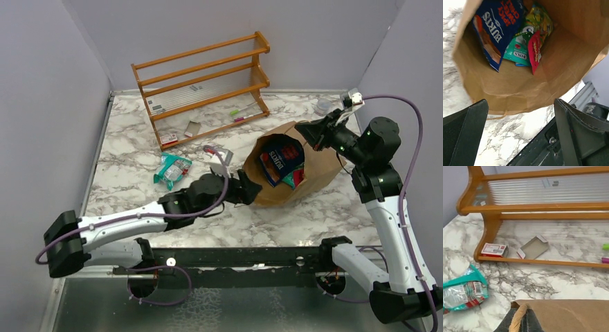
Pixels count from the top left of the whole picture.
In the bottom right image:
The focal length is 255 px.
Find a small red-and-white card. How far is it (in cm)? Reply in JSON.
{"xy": [494, 249], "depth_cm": 70.3}
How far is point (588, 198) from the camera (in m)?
0.538
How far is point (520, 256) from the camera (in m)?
0.672
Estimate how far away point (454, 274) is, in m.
0.724
